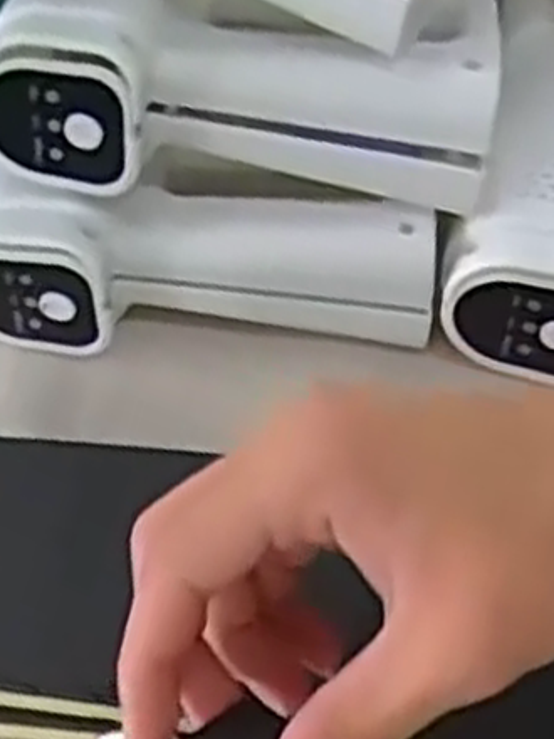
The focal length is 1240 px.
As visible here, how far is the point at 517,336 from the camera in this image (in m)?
0.45

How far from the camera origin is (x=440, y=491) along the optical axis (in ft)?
0.88

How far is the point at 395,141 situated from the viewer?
0.42 meters

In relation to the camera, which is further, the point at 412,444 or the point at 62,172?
the point at 62,172

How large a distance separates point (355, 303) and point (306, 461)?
7.37 inches

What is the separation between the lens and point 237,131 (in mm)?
429

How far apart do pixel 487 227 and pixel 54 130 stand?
0.508 feet

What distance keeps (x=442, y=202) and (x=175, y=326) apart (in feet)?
0.39

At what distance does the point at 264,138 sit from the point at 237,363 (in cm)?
9.4

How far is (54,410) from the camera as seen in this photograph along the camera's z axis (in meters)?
0.46

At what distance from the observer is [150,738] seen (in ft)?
0.94

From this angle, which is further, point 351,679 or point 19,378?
point 19,378

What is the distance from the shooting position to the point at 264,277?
0.46m

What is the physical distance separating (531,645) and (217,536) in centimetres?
7.2

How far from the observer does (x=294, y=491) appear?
0.28m

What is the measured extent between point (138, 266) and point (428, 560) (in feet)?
0.73

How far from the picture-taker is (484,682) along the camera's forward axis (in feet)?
0.90

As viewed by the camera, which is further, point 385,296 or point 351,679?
point 385,296

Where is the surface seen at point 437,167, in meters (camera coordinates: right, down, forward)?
(0.055, -0.070, 0.423)

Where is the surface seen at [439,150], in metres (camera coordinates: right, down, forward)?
(0.055, -0.074, 0.418)

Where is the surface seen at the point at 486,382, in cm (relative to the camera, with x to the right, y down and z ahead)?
(7.9, 0.4, 47.2)
